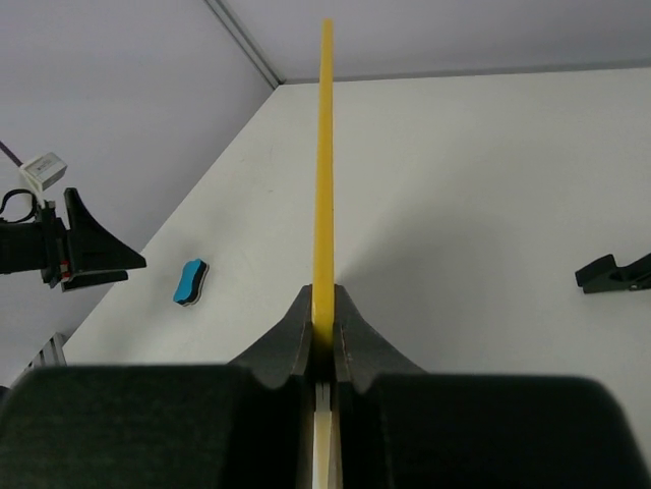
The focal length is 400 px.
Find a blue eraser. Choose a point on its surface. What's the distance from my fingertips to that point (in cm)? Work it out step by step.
Where the fingertips would meet: at (323, 296), depth ≈ 14.9 cm
Blue eraser: at (190, 284), depth ≈ 59.2 cm
Ahead = object depth - fingertip depth = 59.2 - 14.9 = 44.3 cm
Right of the fingertips ≈ -20.2 cm
Down from the fingertips ≈ 3.4 cm
Distance = sqrt(ahead^2 + right^2 + down^2) = sqrt(44.3^2 + (-20.2)^2 + 3.4^2) = 48.8 cm
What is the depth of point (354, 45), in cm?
66.4
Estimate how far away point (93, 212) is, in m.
0.776
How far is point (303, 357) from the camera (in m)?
0.084
